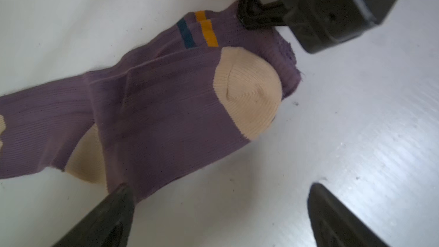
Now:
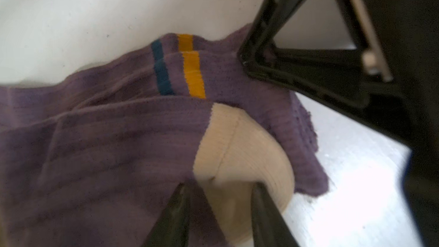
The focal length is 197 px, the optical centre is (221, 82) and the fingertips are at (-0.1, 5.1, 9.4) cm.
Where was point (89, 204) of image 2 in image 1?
[151, 125]
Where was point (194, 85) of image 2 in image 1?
[210, 40]
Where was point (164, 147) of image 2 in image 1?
[194, 79]
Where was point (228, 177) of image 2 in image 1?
[236, 90]
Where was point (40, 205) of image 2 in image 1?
[122, 126]
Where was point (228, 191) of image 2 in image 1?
[238, 100]
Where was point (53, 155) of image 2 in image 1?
[128, 93]
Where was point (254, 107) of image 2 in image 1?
[251, 46]
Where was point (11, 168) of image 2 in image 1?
[105, 102]
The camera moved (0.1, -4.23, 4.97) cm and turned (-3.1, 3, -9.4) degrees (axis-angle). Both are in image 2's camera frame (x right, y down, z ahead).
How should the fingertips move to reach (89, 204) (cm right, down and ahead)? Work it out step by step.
In image 1: (151, 125)
Lens distortion: small
Without the rotation = (151, 125) rotated by (3.1, -3, 9.4) degrees = (135, 102)
Shift in y = 102 - 204 = -102 px
Pixels from centre = 102 - 82 = 20 px
Depth = (focal length × move down - pixels from centre × move ahead) / shift = (197 × (-4.23) - 20 × 4.97) / (-102) = (-833.31 - 99.4) / (-102) = -932.71 / (-102) = 9.1 cm
Right of the camera ≈ -6.2 cm
Down from the camera ≈ 5.3 cm
From the fingertips = (right, down, depth) - fingertips = (-6.2, 5.3, 9.1) - (-0.1, 5.1, 9.4) = (-6.1, 0.2, -0.3) cm
If I closed now, would that point be between the fingertips? no
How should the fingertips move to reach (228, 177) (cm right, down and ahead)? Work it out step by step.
In image 1: (236, 90)
Lens distortion: small
Without the rotation = (236, 90) rotated by (3.1, -3, 9.4) degrees = (225, 81)
Shift in y = 81 - 177 = -96 px
Pixels from centre = 81 - 82 = -1 px
Depth = (focal length × move down - pixels from centre × move ahead) / shift = (197 × (-4.23) - (-1) × 4.97) / (-96) = (-833.31 - (-4.97)) / (-96) = -828.34 / (-96) = 8.6 cm
Right of the camera ≈ 0.3 cm
Down from the camera ≈ 3.9 cm
From the fingertips = (right, down, depth) - fingertips = (0.3, 3.9, 8.6) - (-0.1, 5.1, 9.4) = (0.4, -1.2, -0.8) cm
If I closed now, would that point be between the fingertips? maybe
